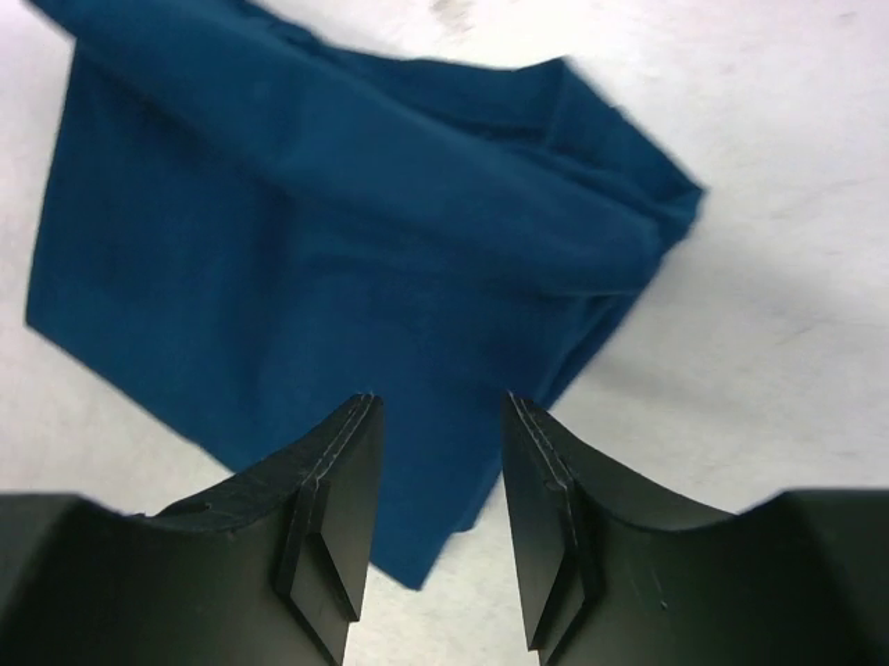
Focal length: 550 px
Could you tell me how far to the left or right the navy cloth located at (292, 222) is from the fingers in centimeters? Use signs: + is left. +5.9
Please tell me the depth of the navy cloth as seen from the camera. I need it in centimeters. 22.5
